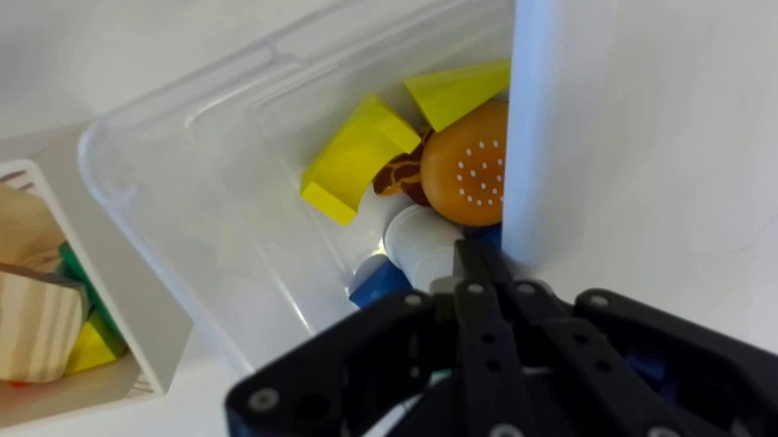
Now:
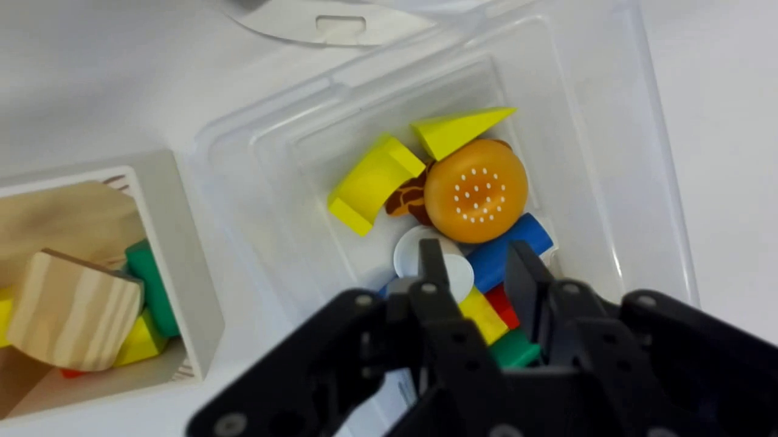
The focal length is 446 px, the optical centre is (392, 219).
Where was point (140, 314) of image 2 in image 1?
[86, 319]
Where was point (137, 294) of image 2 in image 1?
[77, 299]
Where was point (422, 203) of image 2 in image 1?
[417, 180]
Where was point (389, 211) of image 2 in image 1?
[378, 191]
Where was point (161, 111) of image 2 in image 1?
[83, 72]
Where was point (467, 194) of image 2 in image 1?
[472, 172]
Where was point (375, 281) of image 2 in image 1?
[363, 267]
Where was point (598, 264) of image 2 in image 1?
[624, 241]
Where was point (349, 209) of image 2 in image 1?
[326, 195]
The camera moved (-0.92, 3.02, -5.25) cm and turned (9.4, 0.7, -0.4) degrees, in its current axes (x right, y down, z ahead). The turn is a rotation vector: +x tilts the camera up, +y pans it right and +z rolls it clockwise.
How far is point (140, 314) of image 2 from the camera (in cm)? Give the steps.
Match in image 1: (86, 319)
Lens distortion: small
Without the rotation = (86, 319) rotated by (-9.4, -0.7, 0.4) degrees = (61, 398)
Disparity in y = 398 − 314 = 84 px
Pixels from centre = 398 − 219 = 179 px
Depth = (focal length × move down − pixels from centre × move ahead) / disparity = (446 × 3.02 − 179 × (-5.25)) / 84 = (1346.92 − (-939.75)) / 84 = 2286.67 / 84 = 27.2 cm
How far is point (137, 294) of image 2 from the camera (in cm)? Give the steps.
Match in image 1: (77, 299)
Lens distortion: small
Without the rotation = (77, 299) rotated by (-9.4, -0.7, 0.4) degrees = (54, 376)
Disparity in x = 54 − 137 = -83 px
Pixels from centre = 54 − 392 = -338 px
Depth = (focal length × move right − pixels from centre × move ahead) / disparity = (446 × (-0.92) − (-338) × (-5.25)) / (-83) = (-410.32 − 1774.5) / (-83) = -2184.82 / (-83) = 26.3 cm
